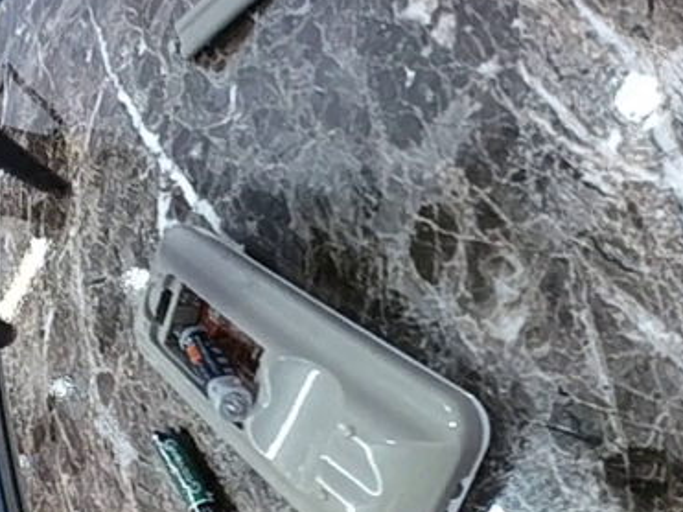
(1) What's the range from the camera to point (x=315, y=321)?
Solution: about 15.7 cm
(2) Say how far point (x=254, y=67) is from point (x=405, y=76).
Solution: about 7.1 cm
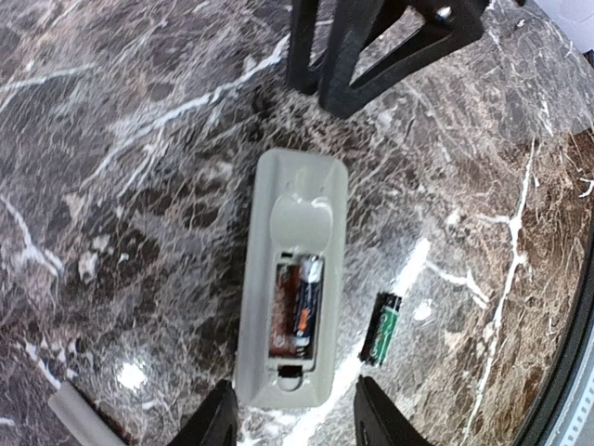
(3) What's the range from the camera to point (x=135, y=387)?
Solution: about 14.3 cm
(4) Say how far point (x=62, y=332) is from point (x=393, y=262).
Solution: about 19.5 cm
